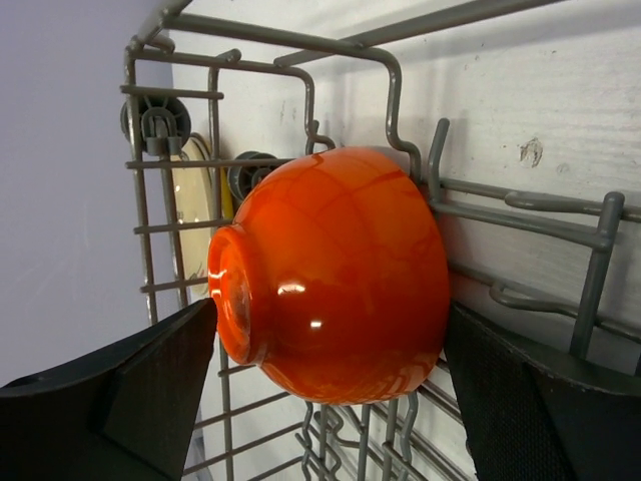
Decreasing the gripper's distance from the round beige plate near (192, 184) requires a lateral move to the left.
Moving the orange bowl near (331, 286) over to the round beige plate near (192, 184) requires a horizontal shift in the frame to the left.
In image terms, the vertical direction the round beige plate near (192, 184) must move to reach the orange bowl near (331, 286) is down.
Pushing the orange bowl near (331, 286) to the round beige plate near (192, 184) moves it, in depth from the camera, farther
